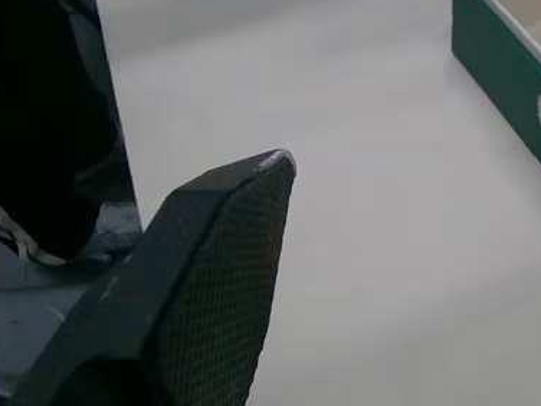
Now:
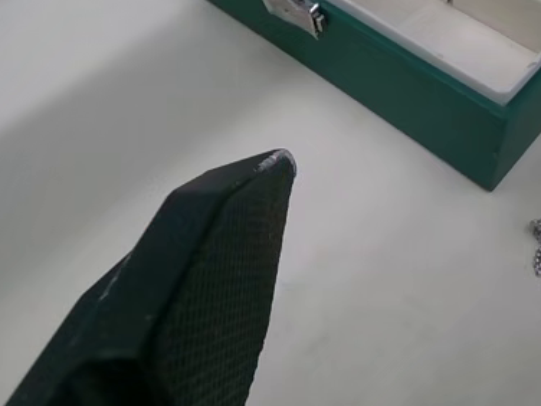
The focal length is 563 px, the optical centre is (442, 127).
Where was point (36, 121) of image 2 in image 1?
[308, 150]
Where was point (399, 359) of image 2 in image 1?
out of view
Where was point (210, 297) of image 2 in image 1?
on the gripper
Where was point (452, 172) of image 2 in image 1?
out of view
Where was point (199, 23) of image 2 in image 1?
[461, 99]
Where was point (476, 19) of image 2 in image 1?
out of view
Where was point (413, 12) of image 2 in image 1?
out of view
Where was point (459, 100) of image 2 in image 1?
out of view
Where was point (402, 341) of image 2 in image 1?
out of view
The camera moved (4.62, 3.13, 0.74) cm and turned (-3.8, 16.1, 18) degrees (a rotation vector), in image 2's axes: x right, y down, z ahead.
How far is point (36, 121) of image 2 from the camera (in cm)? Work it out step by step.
Same point in image 1: (308, 150)
Lens distortion: too large to triangulate
Depth: about 26.5 cm
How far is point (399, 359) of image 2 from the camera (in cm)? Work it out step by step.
Same point in image 1: out of view, so can't triangulate
Depth: about 21.0 cm
